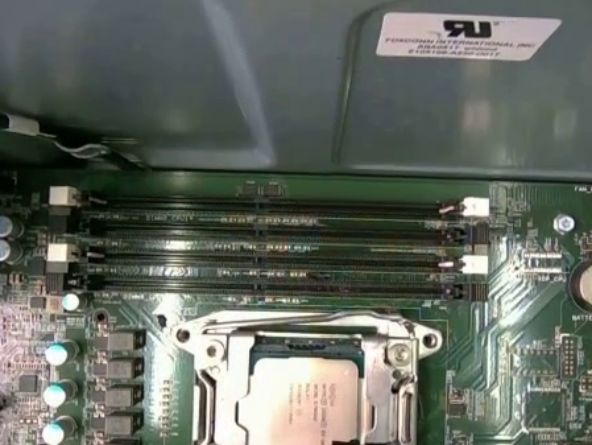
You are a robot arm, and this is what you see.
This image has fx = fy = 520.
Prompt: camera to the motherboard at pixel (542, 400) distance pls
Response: about 19.1 cm

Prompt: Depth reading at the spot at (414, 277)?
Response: about 19.6 cm

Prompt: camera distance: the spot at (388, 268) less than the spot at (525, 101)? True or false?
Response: false

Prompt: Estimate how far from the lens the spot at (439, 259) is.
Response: about 19.4 cm

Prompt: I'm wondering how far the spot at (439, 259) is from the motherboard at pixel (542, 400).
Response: about 6.8 cm

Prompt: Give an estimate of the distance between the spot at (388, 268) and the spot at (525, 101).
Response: about 8.9 cm

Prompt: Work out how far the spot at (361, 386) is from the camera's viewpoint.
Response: about 18.7 cm

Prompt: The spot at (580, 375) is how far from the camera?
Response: about 19.1 cm

